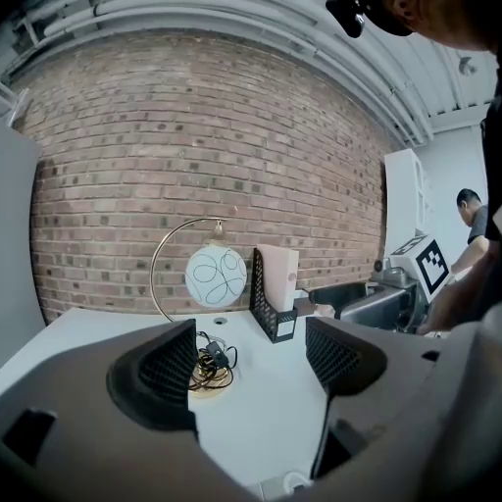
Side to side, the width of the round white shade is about 11.5 cm.
